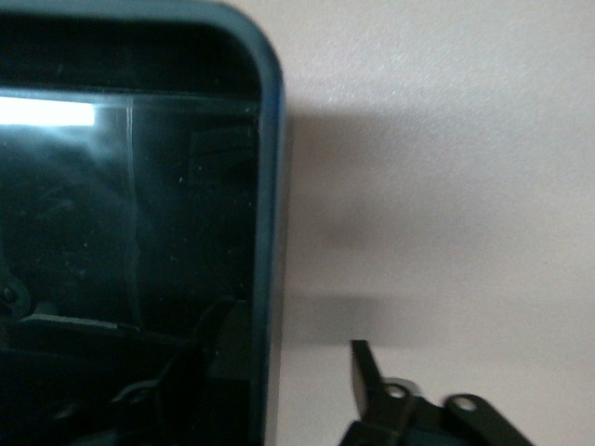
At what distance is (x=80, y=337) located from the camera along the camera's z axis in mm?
198

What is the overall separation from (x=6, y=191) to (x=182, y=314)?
0.108 meters

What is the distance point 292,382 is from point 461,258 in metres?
0.115

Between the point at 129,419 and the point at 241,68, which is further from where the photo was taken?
the point at 241,68

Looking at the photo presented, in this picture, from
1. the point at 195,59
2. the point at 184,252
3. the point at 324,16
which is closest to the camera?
the point at 195,59

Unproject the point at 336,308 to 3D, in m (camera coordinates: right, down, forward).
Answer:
(0.019, 0.045, 0.190)

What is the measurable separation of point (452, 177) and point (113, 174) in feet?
0.529

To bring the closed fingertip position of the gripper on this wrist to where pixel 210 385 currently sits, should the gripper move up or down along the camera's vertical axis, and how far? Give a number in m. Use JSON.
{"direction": "down", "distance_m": 0.029}

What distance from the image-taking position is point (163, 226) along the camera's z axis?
0.179 m

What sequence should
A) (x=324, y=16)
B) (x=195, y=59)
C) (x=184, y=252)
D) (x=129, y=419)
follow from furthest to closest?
(x=184, y=252) > (x=324, y=16) > (x=195, y=59) > (x=129, y=419)

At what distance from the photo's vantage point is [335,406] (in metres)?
0.207

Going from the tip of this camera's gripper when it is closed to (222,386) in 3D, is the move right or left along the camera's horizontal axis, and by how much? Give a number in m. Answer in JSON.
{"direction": "left", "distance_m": 0.032}

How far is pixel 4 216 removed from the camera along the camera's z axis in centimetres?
18.5

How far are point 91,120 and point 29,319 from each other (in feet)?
0.389

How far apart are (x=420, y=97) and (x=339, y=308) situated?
11.1 cm

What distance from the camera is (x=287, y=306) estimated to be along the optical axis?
0.193 m

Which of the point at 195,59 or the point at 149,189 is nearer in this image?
the point at 195,59

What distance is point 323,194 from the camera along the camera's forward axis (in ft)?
0.576

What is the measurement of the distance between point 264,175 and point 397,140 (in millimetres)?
96

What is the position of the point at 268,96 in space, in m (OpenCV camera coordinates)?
(-0.008, -0.031, 0.086)

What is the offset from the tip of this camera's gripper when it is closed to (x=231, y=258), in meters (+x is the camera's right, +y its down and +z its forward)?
(-0.023, -0.043, 0.017)

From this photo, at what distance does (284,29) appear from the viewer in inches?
6.21

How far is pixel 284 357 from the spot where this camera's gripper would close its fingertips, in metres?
0.041

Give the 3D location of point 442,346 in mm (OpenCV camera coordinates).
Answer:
(76, 65, 191)

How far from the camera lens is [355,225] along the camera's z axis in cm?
17.8

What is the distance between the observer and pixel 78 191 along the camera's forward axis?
0.581 feet
